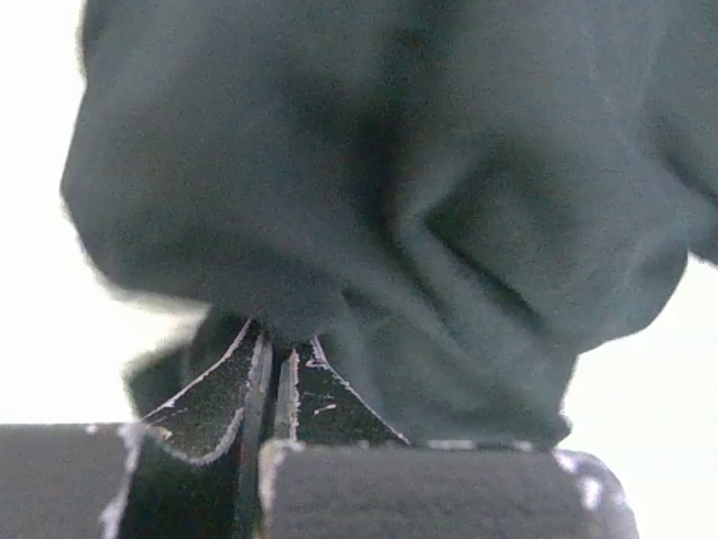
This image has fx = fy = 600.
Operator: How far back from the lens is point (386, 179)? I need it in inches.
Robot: 6.5 in
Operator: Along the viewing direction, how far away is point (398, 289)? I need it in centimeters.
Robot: 16.9 cm
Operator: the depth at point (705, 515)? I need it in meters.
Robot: 0.420 m
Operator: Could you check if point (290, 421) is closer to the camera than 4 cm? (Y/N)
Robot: N
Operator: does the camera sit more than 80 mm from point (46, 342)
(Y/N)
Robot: Y
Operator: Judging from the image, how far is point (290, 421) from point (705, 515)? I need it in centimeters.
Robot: 44.0 cm
